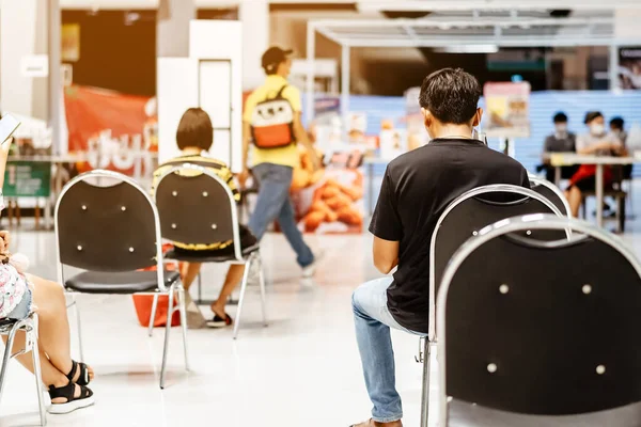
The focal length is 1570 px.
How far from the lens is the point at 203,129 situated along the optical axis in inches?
310

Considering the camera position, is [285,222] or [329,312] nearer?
[329,312]

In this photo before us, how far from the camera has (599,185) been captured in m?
14.6

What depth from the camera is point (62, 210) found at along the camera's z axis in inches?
241

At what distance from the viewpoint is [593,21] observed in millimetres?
22545

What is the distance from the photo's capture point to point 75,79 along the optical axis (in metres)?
21.6

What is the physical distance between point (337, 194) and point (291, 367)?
9.78 metres

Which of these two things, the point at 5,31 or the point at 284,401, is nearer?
the point at 284,401

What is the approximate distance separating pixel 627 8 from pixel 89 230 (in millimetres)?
14646

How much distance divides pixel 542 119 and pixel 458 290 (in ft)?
78.9

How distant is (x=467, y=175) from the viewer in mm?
4203

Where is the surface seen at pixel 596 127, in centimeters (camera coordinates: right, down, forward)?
(288, -90, 1641)

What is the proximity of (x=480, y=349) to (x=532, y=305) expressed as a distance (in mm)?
131

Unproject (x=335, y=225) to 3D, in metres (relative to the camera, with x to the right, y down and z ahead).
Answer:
(0.16, 0.13, 16.49)

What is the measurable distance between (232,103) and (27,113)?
313 inches

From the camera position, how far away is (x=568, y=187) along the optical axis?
16.2m

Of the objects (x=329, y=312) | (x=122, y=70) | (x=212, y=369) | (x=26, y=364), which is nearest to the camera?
(x=26, y=364)

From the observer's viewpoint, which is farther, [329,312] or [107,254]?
[329,312]

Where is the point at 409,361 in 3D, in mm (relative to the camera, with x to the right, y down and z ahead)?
(396, 657, 6980)

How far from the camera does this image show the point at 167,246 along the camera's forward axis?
340 inches

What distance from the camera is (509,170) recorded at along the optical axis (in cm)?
426

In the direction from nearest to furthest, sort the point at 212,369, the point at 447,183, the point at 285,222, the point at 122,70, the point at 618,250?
the point at 618,250
the point at 447,183
the point at 212,369
the point at 285,222
the point at 122,70

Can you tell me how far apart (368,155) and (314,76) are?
193 cm
